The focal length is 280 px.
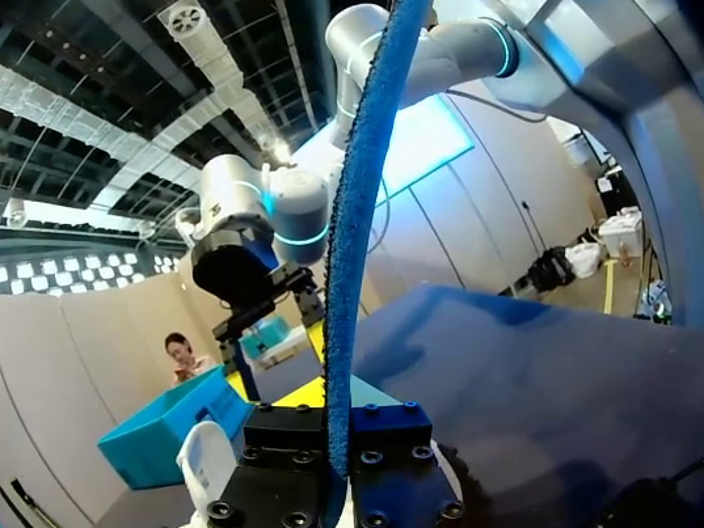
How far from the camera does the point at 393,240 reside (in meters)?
2.23

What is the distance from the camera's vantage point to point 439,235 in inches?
85.29

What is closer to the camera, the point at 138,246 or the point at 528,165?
the point at 528,165

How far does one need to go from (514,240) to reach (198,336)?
3.13 meters

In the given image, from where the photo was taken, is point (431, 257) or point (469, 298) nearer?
point (469, 298)

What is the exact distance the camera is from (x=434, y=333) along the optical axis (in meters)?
0.53

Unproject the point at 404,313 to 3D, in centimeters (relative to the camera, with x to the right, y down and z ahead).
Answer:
(15.4, 14.4, 79.1)

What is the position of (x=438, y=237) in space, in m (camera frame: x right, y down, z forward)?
(0.701, -0.214, 2.168)

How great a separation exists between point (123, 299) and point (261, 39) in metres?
4.07

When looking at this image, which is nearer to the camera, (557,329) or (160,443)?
(557,329)

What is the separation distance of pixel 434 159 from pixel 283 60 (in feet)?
12.98

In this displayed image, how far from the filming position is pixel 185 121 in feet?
11.52

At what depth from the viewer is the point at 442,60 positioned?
1.014 feet

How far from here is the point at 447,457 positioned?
20.9 centimetres

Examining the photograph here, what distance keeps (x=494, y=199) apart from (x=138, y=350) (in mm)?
3307

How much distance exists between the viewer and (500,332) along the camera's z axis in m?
0.38

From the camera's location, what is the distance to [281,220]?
1.344 feet

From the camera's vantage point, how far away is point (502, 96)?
1.422 ft

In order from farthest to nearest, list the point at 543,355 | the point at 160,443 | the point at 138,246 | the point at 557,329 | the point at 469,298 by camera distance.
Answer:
the point at 138,246 → the point at 469,298 → the point at 160,443 → the point at 557,329 → the point at 543,355

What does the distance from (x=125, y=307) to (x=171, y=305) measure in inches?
21.53

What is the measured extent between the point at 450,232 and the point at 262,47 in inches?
158.08

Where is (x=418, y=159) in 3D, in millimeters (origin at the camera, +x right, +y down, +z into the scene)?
(407, -633, 1560)

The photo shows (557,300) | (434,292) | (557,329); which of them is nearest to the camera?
(557,329)
